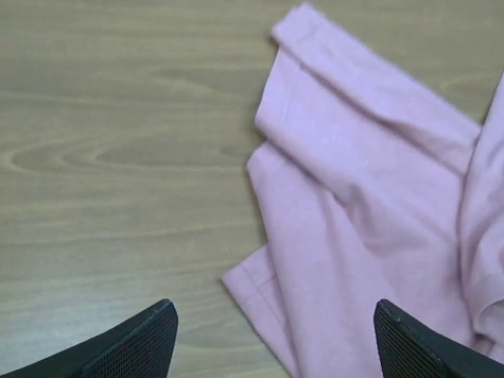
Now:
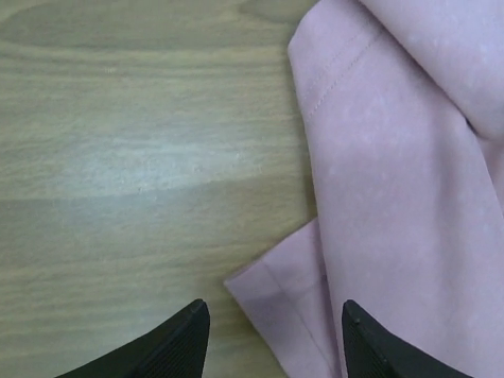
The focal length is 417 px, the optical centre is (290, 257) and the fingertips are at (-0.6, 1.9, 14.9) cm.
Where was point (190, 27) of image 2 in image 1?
[196, 157]
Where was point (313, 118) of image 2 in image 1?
[262, 193]
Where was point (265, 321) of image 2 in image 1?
[244, 300]
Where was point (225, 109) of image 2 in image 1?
[216, 192]
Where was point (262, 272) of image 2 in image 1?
[240, 272]
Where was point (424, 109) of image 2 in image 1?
[313, 190]
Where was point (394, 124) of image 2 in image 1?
[300, 196]
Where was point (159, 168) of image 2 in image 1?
[180, 221]
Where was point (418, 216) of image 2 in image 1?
[318, 239]
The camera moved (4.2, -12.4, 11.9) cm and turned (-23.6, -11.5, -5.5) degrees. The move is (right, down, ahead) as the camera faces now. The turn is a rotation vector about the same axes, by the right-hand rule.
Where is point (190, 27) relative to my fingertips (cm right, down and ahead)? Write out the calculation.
In image 1: (196, 157)
Lens distortion: small
With the camera's turn undone = (196, 157) rotated by (23.6, 11.5, 5.5) degrees = (293, -59)
Disparity in x = 293 - 190 = 103 px
Pixels from centre = 293 - 290 = 3 px
Depth = (focal length * move right - pixels from centre * move ahead) / disparity = (417 * 4.2 - 3 * 11.9) / 103 = (1751.4 - 35.7) / 103 = 1715.7 / 103 = 16.7 cm
Right of the camera = (x - centre x) * depth / focal length = (190 - 290) * 16.7 / 417 = -4.0 cm
Down from the camera = (y - centre y) * depth / focal length = (27 - 257) * 16.7 / 417 = -9.2 cm
From the fingertips = (right, down, depth) - fingertips = (-4.0, -9.2, 16.7) - (-0.6, 1.9, 14.9) = (-3.4, -11.1, 1.8) cm
Between the fingers? no
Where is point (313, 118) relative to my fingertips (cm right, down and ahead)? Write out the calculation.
In image 1: (262, 193)
Lens distortion: small
With the camera's turn undone = (262, 193) rotated by (23.6, 11.5, 5.5) degrees = (367, -7)
Disparity in y = -7 - 118 = -125 px
Pixels from centre = -7 - 257 = -264 px
Depth = (focal length * move down - pixels from centre * move ahead) / disparity = (417 * (-12.4) - (-264) * 11.9) / (-125) = (-5170.8 - (-3141.6)) / (-125) = -2029.2 / (-125) = 16.2 cm
Right of the camera = (x - centre x) * depth / focal length = (313 - 290) * 16.2 / 417 = 0.9 cm
Down from the camera = (y - centre y) * depth / focal length = (118 - 257) * 16.2 / 417 = -5.4 cm
From the fingertips = (right, down, depth) - fingertips = (0.9, -5.4, 16.2) - (-0.6, 1.9, 14.9) = (1.5, -7.3, 1.3) cm
Between the fingers? no
